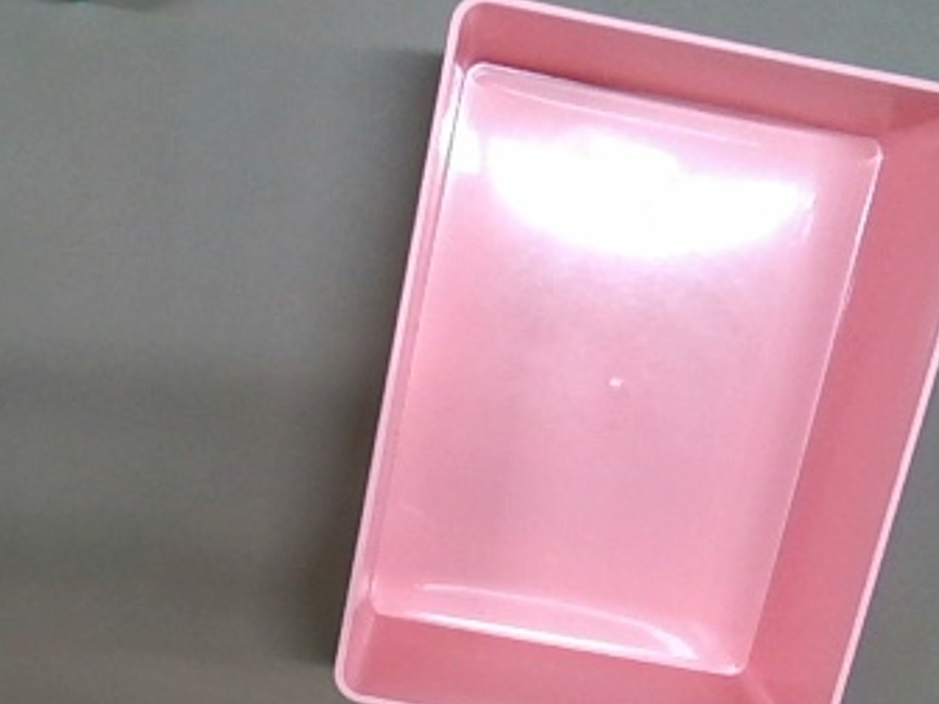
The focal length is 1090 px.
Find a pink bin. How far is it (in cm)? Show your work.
Pixel: (691, 250)
Edges: (395, 343), (912, 438)
Span in the image = √((912 − 395)² + (438 − 343)²) = 526 px
Physical span ≈ 25.7 cm
Depth = focal length × physical span ÷ span in the image = 1090 × 25.7 ÷ 526 = 53.3 cm
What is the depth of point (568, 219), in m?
0.563
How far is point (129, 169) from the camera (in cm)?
56.2
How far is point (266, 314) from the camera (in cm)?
57.8
